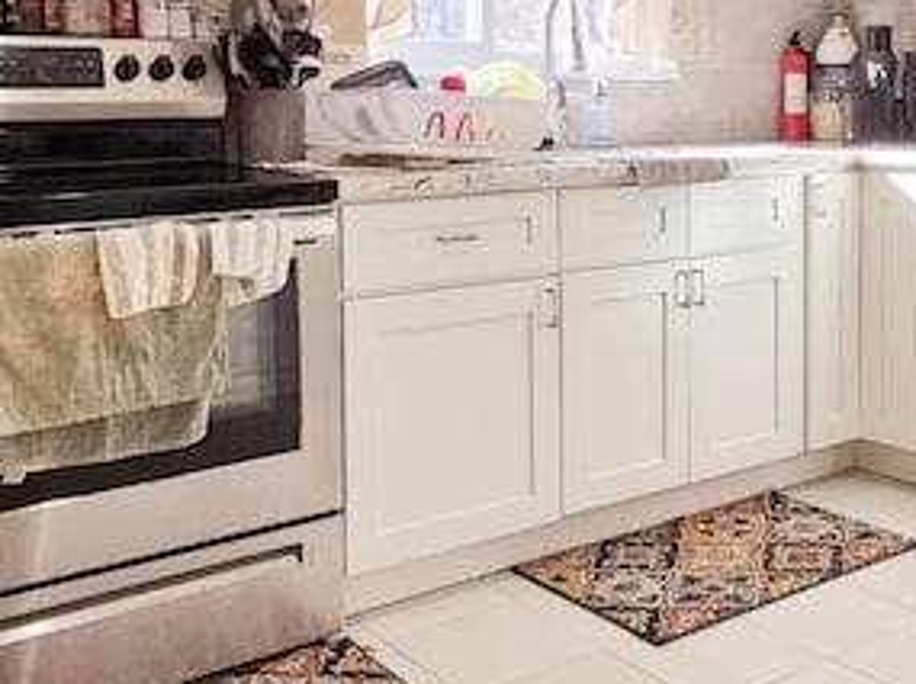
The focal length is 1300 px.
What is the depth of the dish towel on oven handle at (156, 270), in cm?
222.7
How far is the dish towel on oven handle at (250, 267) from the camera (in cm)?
235.2
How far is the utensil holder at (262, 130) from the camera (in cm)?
285.9
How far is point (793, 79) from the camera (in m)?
4.08
